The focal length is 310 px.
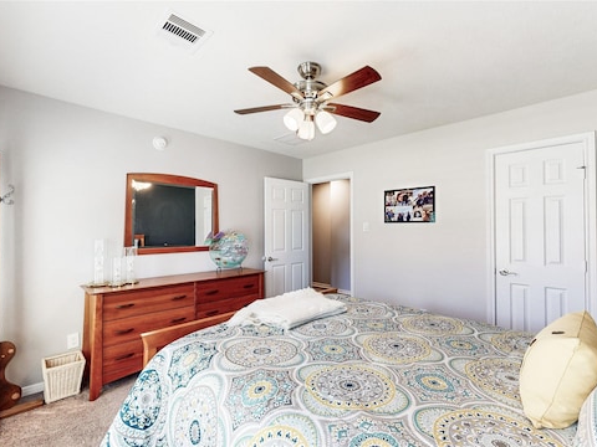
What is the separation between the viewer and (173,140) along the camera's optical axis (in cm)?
323

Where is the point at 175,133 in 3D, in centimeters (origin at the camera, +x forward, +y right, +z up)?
(325, -129, 95)

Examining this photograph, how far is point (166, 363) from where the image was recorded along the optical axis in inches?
57.3

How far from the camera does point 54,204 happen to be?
2540mm

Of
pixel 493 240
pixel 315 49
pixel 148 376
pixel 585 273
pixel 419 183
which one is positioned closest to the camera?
pixel 148 376

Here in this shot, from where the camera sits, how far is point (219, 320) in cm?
205

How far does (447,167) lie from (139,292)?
3.13 m

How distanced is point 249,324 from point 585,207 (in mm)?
2721

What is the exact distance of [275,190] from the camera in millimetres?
4080

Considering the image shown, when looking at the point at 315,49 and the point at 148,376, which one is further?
the point at 315,49

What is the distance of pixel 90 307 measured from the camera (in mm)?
2412

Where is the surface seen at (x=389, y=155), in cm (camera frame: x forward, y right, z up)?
(360, 109, 80)

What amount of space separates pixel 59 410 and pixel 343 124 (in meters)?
3.33

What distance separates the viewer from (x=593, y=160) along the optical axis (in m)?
2.33

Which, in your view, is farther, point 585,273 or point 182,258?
point 182,258

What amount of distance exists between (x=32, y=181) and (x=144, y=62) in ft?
4.58

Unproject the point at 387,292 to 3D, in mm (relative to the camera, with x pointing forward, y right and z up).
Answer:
(3630, 1069, -826)

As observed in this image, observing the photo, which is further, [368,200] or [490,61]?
[368,200]

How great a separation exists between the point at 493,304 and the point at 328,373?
2351mm

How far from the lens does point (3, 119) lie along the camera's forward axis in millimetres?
2345

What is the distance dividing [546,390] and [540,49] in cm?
192

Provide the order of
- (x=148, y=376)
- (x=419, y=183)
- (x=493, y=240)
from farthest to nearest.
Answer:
(x=419, y=183) → (x=493, y=240) → (x=148, y=376)

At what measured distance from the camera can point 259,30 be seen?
165 cm
